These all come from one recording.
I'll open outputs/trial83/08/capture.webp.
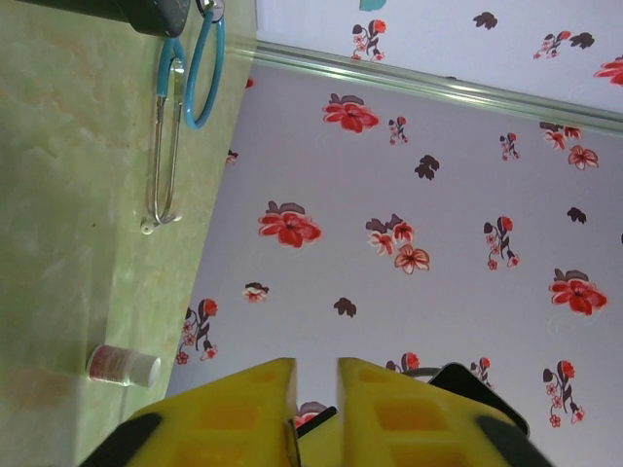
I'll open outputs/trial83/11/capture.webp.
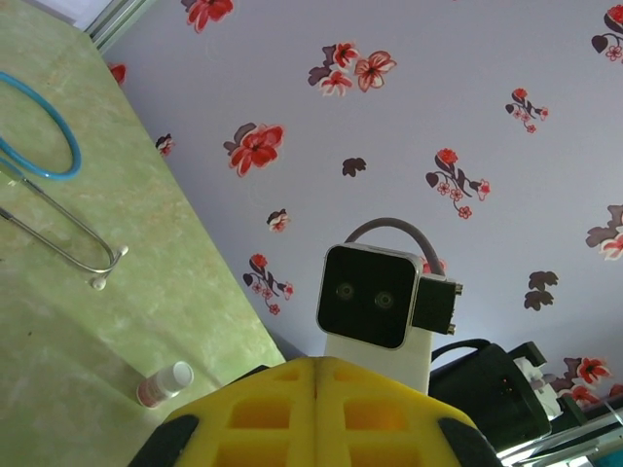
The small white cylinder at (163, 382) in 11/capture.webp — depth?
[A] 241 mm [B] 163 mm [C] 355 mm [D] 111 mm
[C] 355 mm
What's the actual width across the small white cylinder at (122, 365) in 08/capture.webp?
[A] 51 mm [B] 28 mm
[B] 28 mm
